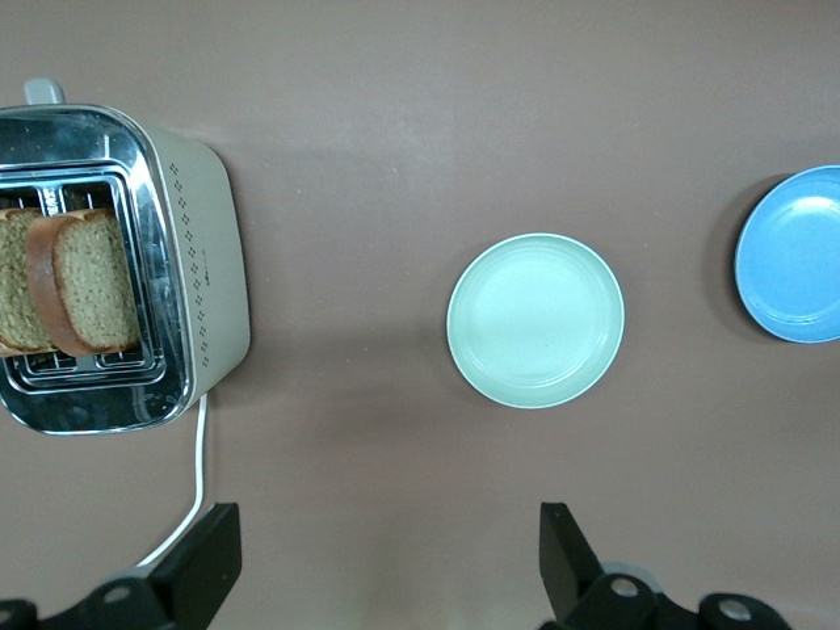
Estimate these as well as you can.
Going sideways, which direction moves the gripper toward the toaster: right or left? left
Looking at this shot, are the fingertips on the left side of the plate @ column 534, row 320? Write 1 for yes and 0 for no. 1
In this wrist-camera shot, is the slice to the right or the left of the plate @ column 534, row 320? left
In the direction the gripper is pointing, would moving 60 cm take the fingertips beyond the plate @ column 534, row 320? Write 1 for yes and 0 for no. 1
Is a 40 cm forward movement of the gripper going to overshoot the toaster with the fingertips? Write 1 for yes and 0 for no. 1
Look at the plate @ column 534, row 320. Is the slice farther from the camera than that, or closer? closer
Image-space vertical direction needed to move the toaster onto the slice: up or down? down
